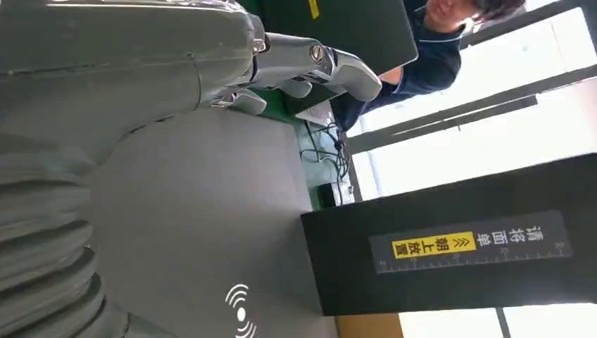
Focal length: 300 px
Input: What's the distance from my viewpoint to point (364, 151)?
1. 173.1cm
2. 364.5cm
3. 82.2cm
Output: 2.
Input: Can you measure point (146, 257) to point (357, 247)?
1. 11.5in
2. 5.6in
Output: 1.
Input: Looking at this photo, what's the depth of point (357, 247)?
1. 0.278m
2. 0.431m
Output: 2.
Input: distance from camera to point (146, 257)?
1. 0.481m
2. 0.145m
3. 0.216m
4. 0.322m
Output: 3.
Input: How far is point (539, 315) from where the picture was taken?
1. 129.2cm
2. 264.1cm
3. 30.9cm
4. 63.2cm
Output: 2.
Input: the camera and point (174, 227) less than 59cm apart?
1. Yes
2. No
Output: 1.
